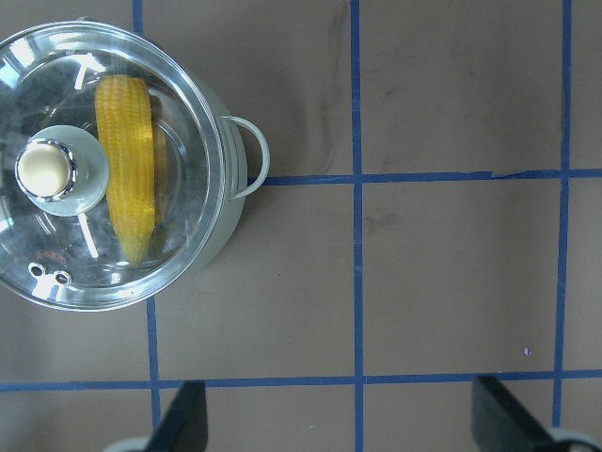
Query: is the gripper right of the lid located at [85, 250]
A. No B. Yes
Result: B
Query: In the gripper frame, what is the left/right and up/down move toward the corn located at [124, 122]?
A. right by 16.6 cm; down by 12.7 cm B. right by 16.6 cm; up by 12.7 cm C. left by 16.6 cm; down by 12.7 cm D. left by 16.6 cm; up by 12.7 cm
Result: D
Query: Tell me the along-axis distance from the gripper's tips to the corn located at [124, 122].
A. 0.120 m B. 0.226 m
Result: B
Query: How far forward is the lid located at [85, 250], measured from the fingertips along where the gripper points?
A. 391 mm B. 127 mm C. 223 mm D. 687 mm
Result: C
